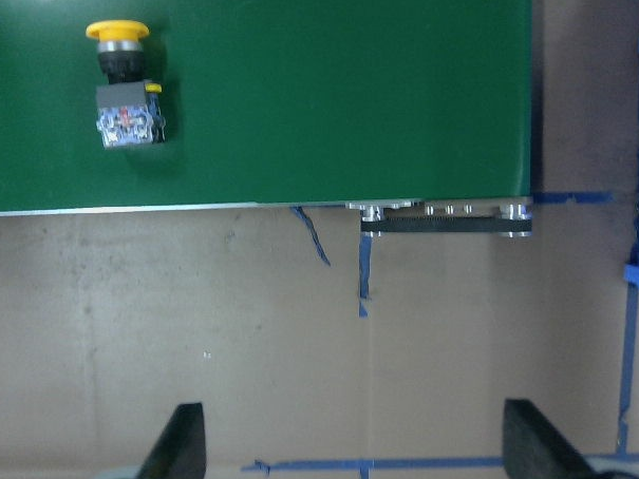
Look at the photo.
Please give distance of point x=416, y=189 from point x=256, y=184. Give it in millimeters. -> around 115 millimeters
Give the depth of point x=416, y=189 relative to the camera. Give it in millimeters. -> around 351 millimeters
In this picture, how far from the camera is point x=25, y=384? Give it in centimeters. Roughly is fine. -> around 44 centimeters
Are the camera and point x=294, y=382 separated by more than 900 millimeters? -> no
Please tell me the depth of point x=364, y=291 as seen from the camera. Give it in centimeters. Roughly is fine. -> around 43 centimeters
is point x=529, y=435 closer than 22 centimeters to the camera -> yes
